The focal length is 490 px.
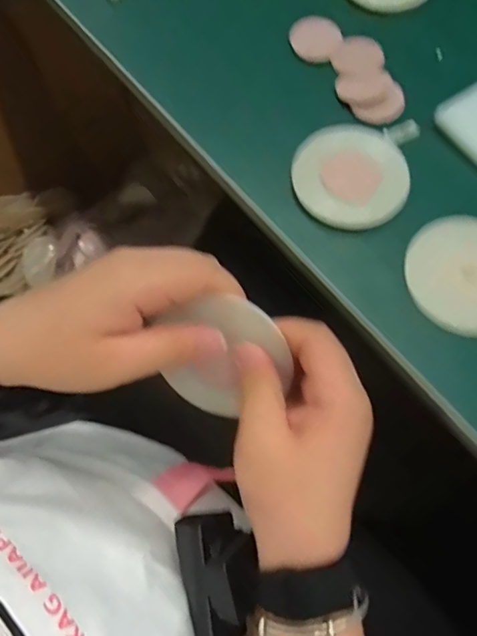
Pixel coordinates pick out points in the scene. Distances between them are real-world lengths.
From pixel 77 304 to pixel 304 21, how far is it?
337 mm

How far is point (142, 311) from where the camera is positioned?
25.7 centimetres

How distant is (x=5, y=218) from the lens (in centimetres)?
92.9

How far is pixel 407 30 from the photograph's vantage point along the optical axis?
425 mm

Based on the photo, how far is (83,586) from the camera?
231mm

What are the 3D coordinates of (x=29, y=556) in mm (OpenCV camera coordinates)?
(-96, 109, 223)

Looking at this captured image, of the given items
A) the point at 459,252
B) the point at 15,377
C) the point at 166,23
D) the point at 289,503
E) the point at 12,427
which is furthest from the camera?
the point at 166,23

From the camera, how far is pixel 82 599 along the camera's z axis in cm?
22.5

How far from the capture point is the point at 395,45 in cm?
41.7

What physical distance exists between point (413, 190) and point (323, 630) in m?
0.296

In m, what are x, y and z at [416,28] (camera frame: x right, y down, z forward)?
(0.156, -0.254, 0.426)

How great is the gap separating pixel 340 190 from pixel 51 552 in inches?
11.70

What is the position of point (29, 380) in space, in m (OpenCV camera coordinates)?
(-0.114, 0.034, 0.266)

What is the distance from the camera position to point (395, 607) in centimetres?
46.4

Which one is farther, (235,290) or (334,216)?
(334,216)

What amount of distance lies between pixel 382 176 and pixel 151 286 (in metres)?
0.211

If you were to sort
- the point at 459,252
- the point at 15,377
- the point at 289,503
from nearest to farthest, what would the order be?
the point at 289,503 → the point at 15,377 → the point at 459,252

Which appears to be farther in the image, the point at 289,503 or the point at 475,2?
the point at 475,2

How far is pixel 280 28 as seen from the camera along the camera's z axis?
42.4cm

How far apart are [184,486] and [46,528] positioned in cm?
13.3

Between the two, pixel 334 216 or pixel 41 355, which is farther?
pixel 334 216

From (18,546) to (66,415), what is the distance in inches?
3.75

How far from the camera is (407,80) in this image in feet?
1.322
